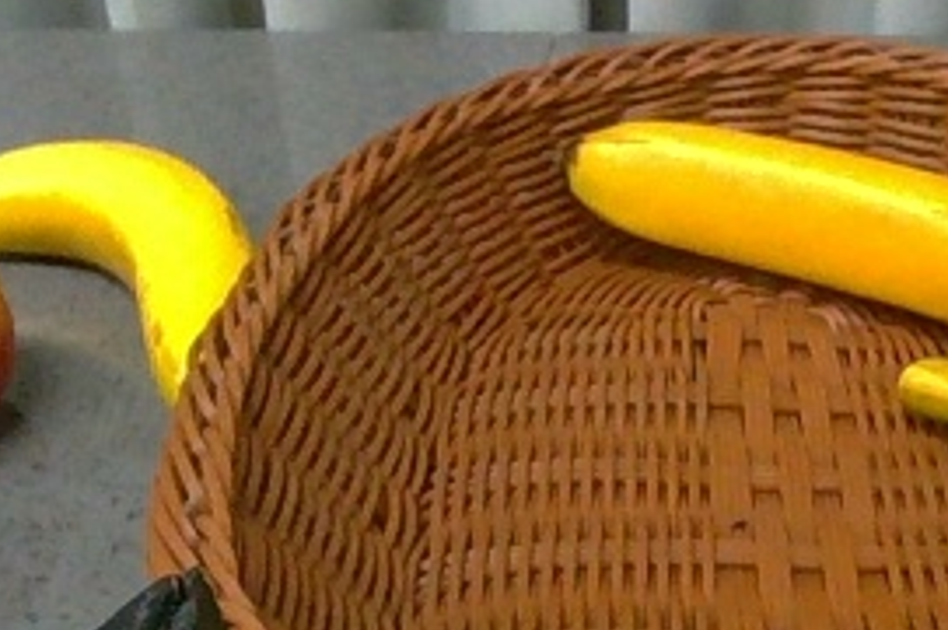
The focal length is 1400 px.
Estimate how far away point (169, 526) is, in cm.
24.5
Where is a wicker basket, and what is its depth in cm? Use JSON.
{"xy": [571, 523], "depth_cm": 32.4}
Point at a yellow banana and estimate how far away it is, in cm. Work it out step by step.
Location: (928, 243)
Edge pixels: (859, 295), (898, 164)
Span in the image = √((898 - 859)² + (295 - 164)²) = 137 px
True span ≈ 3.8 cm
Distance = focal length · true span / span in the image = 1400 · 3.8 / 137 = 38.8 cm
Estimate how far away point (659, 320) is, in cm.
40.0
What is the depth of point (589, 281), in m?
0.417
